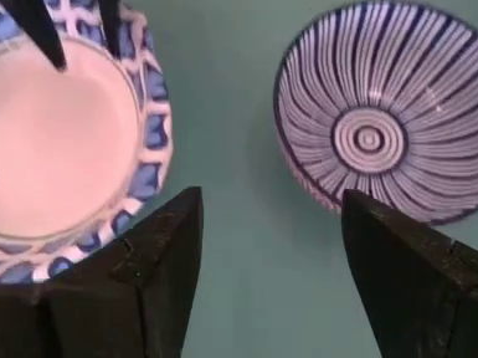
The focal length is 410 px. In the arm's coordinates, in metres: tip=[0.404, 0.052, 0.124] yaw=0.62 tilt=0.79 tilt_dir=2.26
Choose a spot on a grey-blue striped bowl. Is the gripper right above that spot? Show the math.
Grey-blue striped bowl: at (400, 108)
Where the gripper would land: (273, 267)
Gap right in the image ≈ 0.079 m
Gap up in the image ≈ 0.088 m
Image right, in the arm's axes = (cos(yaw), sin(yaw)) = (cos(0.62), sin(0.62)) = (0.814, 0.581)
Image up, in the arm's axes = (-sin(yaw), cos(yaw)) = (-0.581, 0.814)
Move = gap right · image right + gap up · image up = 0.079 · (0.814, 0.581) + 0.088 · (-0.581, 0.814) = (0.013, 0.118) m
Target = tip + move = (0.404, 0.052) + (0.013, 0.118) = (0.417, 0.170) m
Length of the move = √(0.013² + 0.118²) = 0.119 m
Lined up (within 0.02 m)? 0.119 ≥ 0.02, so no
